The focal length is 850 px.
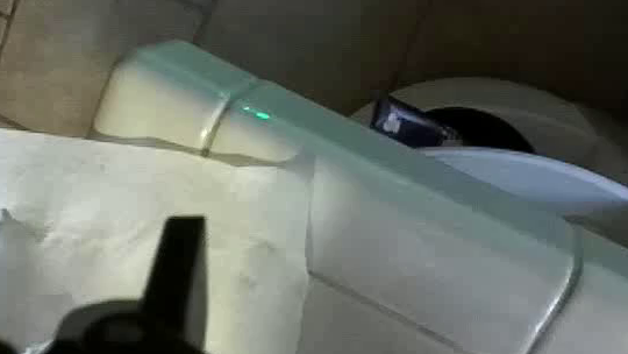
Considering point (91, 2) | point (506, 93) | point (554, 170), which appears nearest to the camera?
point (554, 170)

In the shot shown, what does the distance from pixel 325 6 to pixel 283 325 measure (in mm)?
1008

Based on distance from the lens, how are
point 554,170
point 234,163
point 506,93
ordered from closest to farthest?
point 234,163 → point 554,170 → point 506,93

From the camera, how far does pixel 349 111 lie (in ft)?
4.443

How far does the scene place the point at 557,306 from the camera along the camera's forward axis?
0.344 metres

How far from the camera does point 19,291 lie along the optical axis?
1.253ft

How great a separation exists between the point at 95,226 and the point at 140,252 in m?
0.023

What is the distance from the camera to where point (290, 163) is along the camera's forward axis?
1.146 feet

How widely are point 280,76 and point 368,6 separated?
0.176 m

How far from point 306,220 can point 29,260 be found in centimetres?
12.8

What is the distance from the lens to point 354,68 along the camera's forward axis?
1.328m

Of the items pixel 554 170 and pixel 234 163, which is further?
pixel 554 170

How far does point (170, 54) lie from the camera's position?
370 millimetres

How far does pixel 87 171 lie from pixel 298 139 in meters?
0.094

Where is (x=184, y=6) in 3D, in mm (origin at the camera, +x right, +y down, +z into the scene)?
(-211, -276, 1367)

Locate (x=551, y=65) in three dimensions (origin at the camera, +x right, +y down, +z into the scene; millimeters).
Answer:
(348, -164, 1268)

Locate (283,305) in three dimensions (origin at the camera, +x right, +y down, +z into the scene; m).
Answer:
(-0.013, 0.054, 0.363)

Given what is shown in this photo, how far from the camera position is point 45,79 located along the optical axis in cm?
145.0

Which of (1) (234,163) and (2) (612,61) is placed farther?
(2) (612,61)

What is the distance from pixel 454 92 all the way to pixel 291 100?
86.5 cm

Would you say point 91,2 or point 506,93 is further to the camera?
point 91,2

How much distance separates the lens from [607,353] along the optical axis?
346 mm

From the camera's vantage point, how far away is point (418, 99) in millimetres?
1202
